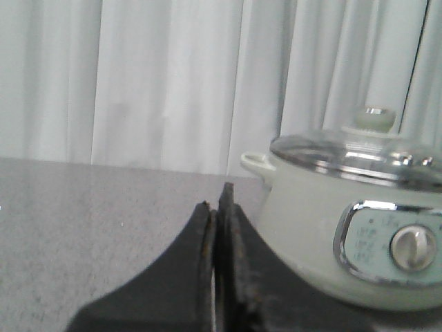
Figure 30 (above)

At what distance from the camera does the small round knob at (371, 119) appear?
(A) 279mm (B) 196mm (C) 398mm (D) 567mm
C

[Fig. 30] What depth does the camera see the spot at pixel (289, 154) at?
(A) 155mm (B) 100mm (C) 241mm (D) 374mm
D

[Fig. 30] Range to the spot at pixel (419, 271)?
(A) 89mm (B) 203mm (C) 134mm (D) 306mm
D

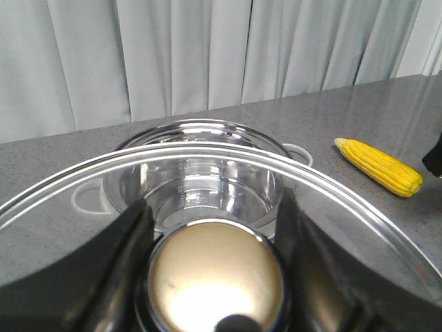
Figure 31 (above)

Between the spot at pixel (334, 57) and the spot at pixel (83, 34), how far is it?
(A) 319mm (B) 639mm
B

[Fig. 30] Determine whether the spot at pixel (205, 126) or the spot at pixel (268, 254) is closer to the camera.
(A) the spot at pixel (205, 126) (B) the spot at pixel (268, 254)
B

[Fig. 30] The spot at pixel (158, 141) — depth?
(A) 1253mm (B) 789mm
B

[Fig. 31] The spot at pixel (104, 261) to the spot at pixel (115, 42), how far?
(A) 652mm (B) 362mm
A

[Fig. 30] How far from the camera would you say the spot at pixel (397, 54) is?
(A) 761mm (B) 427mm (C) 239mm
A

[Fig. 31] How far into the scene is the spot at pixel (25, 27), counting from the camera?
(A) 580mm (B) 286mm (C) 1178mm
A

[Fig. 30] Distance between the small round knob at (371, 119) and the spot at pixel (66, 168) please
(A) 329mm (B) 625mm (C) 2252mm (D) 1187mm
B

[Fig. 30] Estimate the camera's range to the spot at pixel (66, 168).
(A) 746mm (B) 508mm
A

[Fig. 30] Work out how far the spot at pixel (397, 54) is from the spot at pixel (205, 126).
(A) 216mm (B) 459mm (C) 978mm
B

